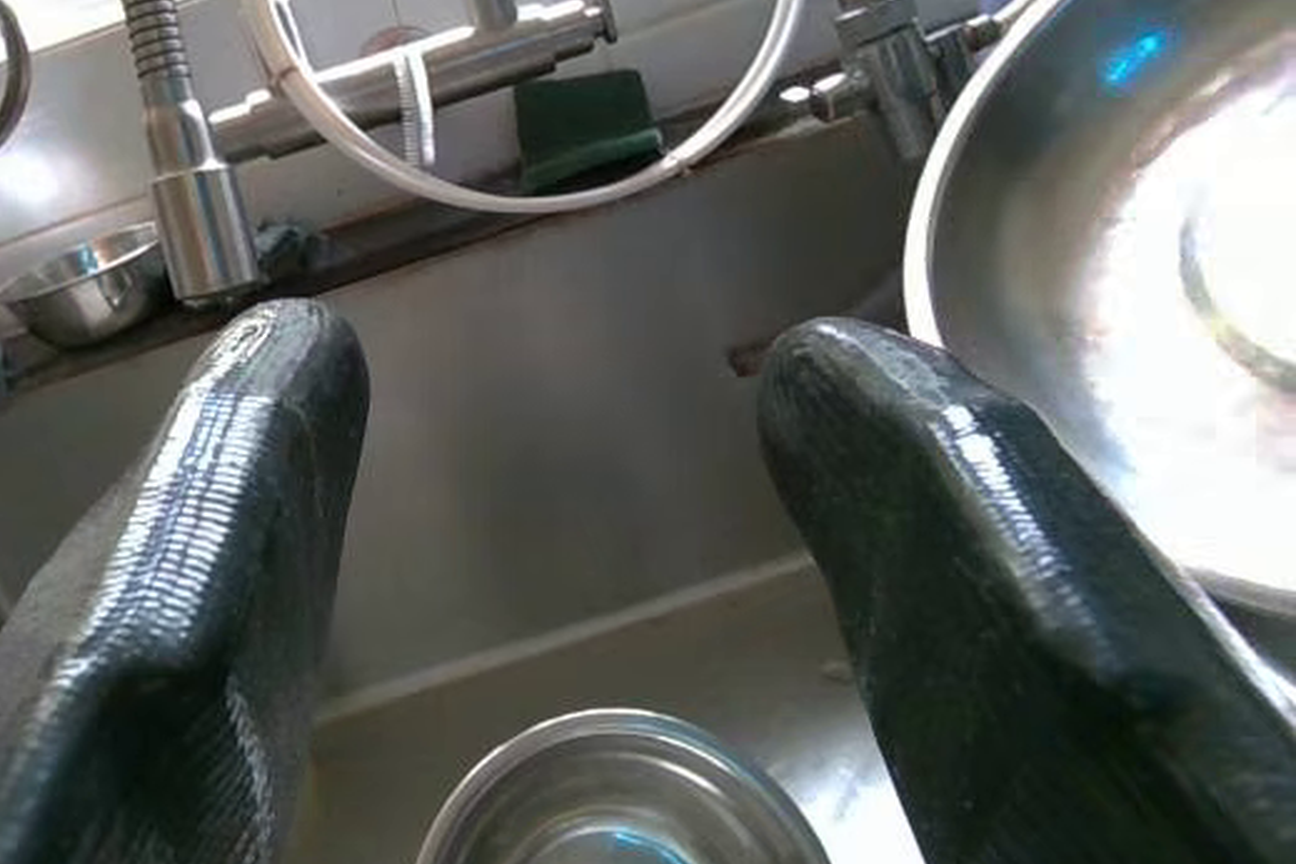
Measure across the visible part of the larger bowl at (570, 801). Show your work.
True size ≈ 12.5 cm
Edge pixels: (445, 801), (795, 801)
Size in pixels = 795 - 445 = 350 px
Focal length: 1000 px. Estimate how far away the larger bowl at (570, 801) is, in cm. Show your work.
Distance from the camera = focal length * true size / size in pixels = 1000 * 12.5 / 350 = 35.7 cm
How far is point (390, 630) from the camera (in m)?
0.507
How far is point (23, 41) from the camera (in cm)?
44.8
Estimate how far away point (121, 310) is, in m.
0.451
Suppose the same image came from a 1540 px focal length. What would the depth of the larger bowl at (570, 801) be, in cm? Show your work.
Distance from the camera = focal length * true size / size in pixels = 1540 * 12.5 / 350 = 55.0 cm
